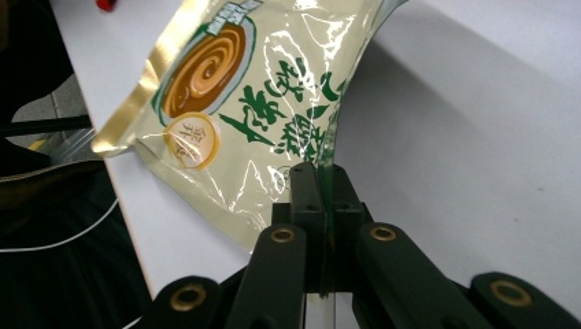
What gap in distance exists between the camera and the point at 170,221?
153 millimetres

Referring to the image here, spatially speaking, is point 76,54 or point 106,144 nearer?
point 106,144

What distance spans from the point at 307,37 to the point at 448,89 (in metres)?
0.064

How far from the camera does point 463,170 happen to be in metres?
0.113

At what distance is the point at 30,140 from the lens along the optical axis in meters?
1.277

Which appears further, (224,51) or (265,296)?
(224,51)

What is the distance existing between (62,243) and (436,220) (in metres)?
0.287

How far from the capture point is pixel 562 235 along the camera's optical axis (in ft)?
0.316

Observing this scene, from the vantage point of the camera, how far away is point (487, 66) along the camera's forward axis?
12.2 centimetres

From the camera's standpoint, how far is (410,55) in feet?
0.446

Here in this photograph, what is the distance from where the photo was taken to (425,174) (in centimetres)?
11.7

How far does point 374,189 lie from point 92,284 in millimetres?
230

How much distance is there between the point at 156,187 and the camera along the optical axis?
0.538 feet

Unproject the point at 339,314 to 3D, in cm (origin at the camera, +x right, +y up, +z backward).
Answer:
(1.5, -4.6, -9.1)

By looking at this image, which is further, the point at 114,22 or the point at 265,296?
the point at 114,22

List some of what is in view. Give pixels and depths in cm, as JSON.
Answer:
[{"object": "beige snack pouch", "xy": [274, 103], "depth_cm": 12.5}]

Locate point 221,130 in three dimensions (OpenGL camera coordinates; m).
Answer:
(-0.032, 0.016, -0.138)
